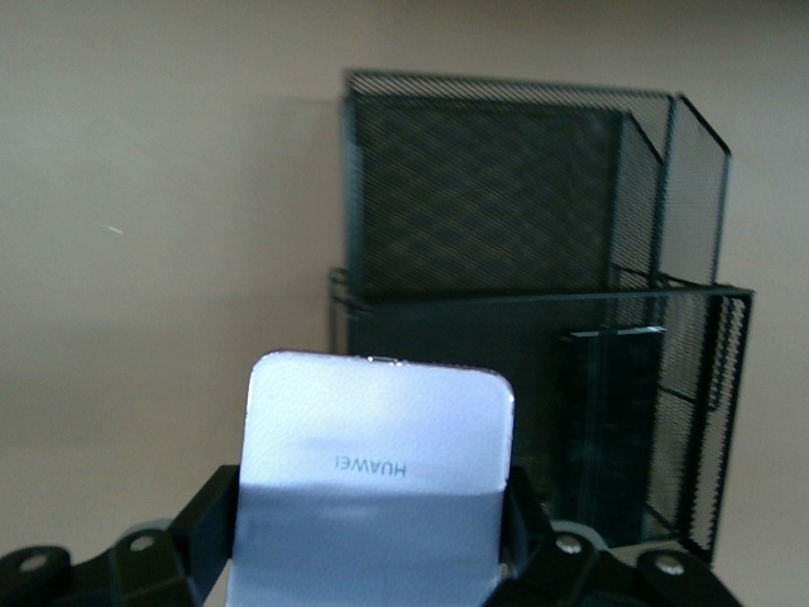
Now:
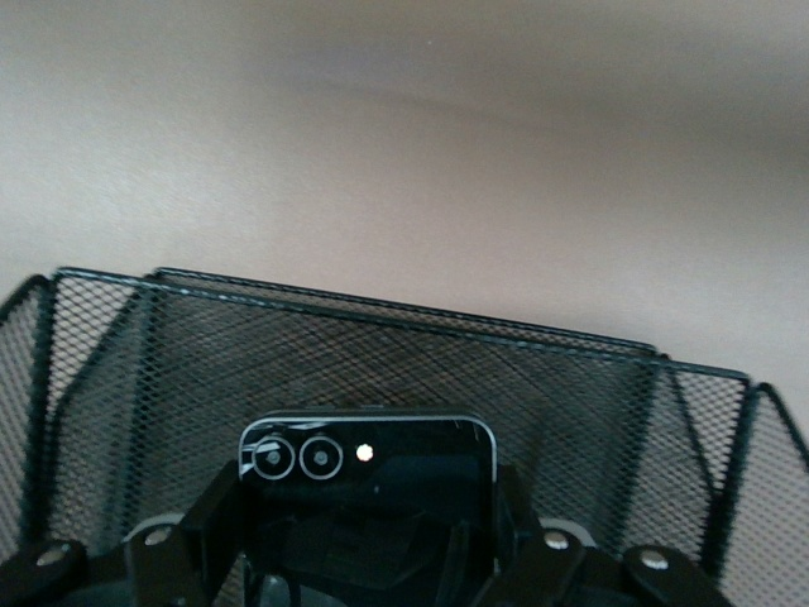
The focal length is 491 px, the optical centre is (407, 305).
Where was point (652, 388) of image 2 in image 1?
[623, 133]
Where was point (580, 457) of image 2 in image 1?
[589, 179]
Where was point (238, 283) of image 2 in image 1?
[392, 98]
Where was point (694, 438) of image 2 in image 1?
[649, 143]
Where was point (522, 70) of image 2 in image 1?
out of view
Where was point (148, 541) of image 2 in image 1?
on the gripper
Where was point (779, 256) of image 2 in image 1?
[683, 47]
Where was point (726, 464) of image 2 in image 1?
[666, 143]
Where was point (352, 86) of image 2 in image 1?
out of view
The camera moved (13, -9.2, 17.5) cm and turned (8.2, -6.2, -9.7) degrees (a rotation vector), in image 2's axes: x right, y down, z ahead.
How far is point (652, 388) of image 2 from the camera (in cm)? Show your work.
In image 1: (623, 133)
Lens distortion: small
Without the rotation = (623, 133) rotated by (-8.2, 6.2, 9.7) degrees = (702, 244)
Parallax in y = 244 − 388 = -144 px
Pixels from centre = 244 − 305 = -61 px
Depth = (focal length × move down − pixels from centre × move ahead) ÷ parallax = (491 × (-9.2) − (-61) × 17.5) ÷ (-144) = (-4517.2 − (-1067.5)) ÷ (-144) = -3449.7 ÷ (-144) = 24.0 cm
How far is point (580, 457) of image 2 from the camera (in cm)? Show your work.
In image 1: (589, 179)
Lens distortion: small
Without the rotation = (589, 179) rotated by (-8.2, 6.2, 9.7) degrees = (661, 285)
Parallax in y = 285 − 457 = -172 px
Pixels from centre = 285 − 305 = -20 px
Depth = (focal length × move down − pixels from centre × move ahead) ÷ parallax = (491 × (-9.2) − (-20) × 17.5) ÷ (-172) = (-4517.2 − (-350)) ÷ (-172) = -4167.2 ÷ (-172) = 24.2 cm
